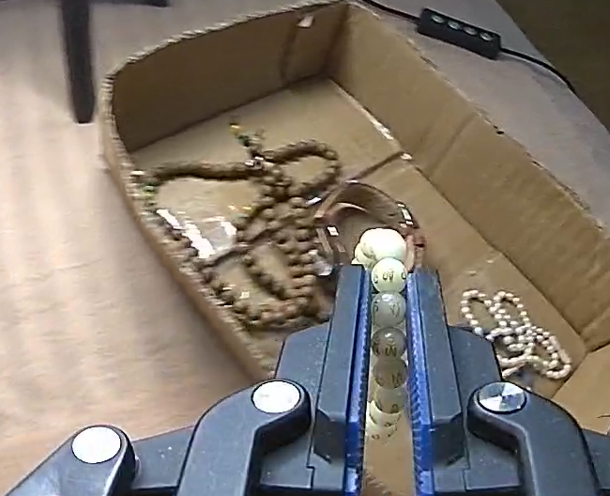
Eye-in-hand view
Q1. I'm trying to figure out how much farther back point (373,62) is than point (292,440). Any idea in meters? No need to be exact.
A1. 0.24 meters

Q2. What's the depth to point (144,387) in meters? No need to be exact.
A2. 0.24 meters

Q3. What's the depth to point (460,235) in meters? No need to be exact.
A3. 0.32 meters

Q4. Nearer to camera: point (57,327), or point (446,469)?
A4. point (446,469)

Q5. Please compute the straight-line distance between point (254,412) and point (373,62). [meters] No need to be exact.
A5. 0.28 meters

Q6. Let me know the depth of point (254,412). [meters] No need to be exact.
A6. 0.08 meters

